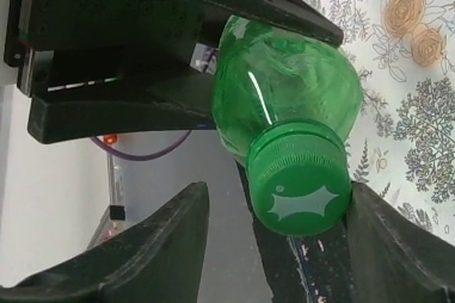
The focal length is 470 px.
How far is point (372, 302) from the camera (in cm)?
10.9
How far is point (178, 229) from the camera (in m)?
0.106
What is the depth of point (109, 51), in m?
0.220
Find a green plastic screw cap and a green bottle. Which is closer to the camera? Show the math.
Green plastic screw cap: at (299, 179), depth ≈ 13.1 cm
Green bottle: at (288, 96), depth ≈ 15.8 cm
Comparison: 13.1 < 15.8
Closer to the camera: green plastic screw cap
